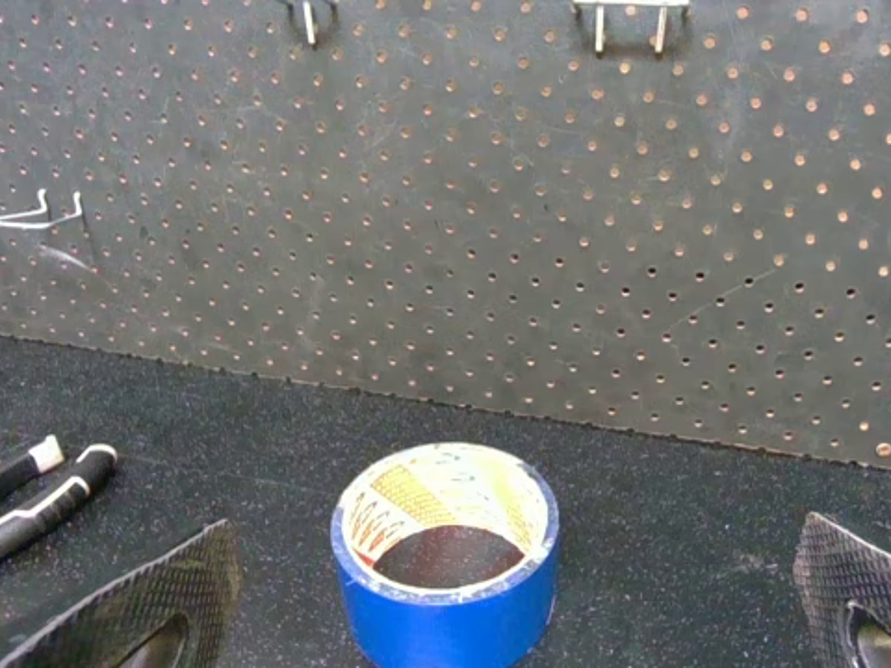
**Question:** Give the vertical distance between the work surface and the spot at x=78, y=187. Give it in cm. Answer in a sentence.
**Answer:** It's 12 centimetres up.

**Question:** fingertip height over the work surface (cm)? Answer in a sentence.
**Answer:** The drop is 16 centimetres.

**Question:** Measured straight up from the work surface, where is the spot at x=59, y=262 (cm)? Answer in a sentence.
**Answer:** Its height is 7 centimetres.

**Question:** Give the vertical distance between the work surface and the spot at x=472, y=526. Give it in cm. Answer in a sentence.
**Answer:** It's 0 centimetres up.

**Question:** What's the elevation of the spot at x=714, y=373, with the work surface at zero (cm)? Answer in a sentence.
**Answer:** It's 5 centimetres up.

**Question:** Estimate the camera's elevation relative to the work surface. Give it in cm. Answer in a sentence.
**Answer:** It's 24 centimetres up.

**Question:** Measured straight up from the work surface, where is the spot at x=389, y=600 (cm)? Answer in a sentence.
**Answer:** Its height is 4 centimetres.

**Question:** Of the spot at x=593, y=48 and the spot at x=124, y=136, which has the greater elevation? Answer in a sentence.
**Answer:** The spot at x=593, y=48 is higher.

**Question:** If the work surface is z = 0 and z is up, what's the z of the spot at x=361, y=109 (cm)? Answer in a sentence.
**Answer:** Its height is 18 centimetres.

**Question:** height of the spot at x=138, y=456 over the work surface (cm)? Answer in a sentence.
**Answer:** Its height is 0 centimetres.

